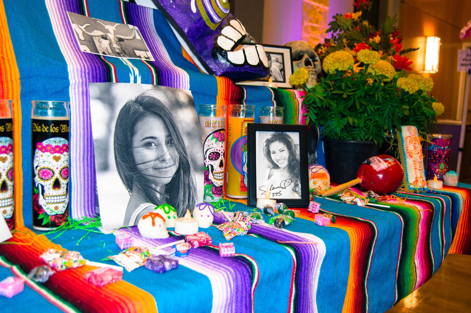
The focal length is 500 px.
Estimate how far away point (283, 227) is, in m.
0.91
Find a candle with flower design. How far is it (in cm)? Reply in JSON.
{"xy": [50, 163], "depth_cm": 82.1}
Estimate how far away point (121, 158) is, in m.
0.89
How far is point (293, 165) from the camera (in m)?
1.08
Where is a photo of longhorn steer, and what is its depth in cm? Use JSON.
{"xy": [108, 37], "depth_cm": 104.1}
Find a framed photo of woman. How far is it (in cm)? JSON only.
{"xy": [278, 163], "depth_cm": 106.4}
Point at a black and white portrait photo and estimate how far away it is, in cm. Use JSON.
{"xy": [144, 150], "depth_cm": 92.3}
